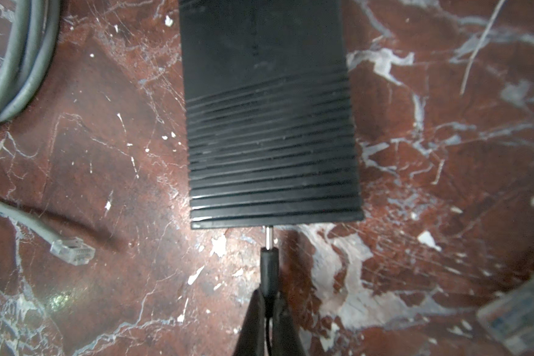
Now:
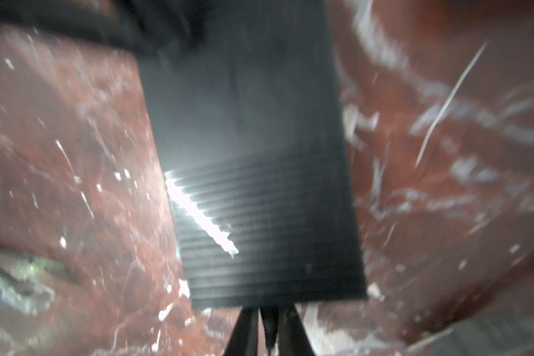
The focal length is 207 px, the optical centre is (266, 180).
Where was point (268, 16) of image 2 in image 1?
out of view
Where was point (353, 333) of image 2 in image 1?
[405, 296]
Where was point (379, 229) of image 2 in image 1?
[426, 168]
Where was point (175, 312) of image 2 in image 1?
[205, 276]
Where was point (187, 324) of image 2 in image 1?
[216, 291]
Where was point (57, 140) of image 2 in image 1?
[118, 112]
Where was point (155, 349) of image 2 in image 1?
[181, 322]
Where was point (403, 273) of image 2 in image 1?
[461, 216]
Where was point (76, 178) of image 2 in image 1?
[129, 144]
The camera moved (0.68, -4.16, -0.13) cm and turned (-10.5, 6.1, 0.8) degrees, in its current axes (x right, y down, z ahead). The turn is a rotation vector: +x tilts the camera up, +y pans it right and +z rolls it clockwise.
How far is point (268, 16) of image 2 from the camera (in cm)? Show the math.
Same point in image 1: out of view, so can't triangulate
Depth by eye ≈ 6.3 cm
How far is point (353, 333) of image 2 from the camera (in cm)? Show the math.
Same point in image 1: (405, 296)
Lens distortion: small, but non-square pixels can throw off triangulation
Depth by eye ≈ 9.9 cm
